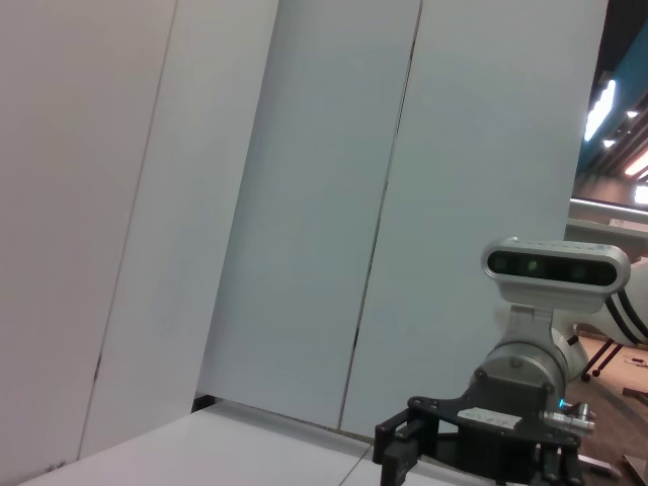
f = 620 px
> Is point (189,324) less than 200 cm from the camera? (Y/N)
Y.
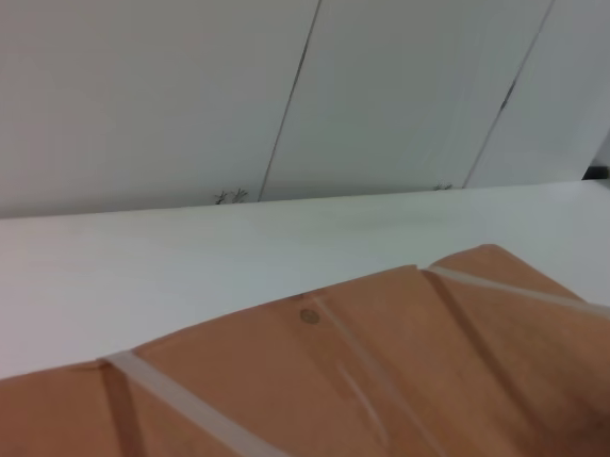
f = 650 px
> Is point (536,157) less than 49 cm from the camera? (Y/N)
N.
